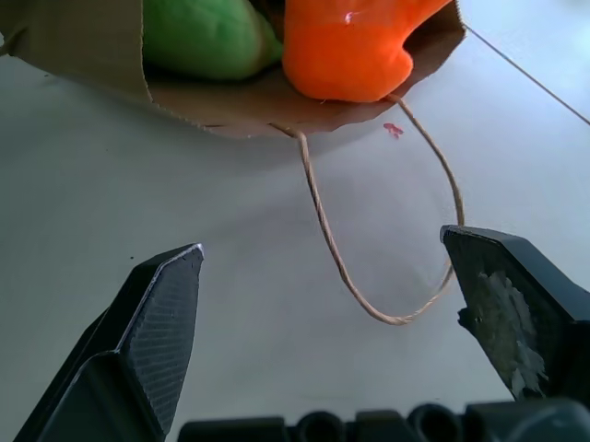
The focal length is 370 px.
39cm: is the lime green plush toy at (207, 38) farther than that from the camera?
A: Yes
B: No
B: No
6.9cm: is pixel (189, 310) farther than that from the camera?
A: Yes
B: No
A: Yes
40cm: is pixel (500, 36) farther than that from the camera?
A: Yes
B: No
B: No
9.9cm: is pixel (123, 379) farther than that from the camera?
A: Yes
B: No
B: No
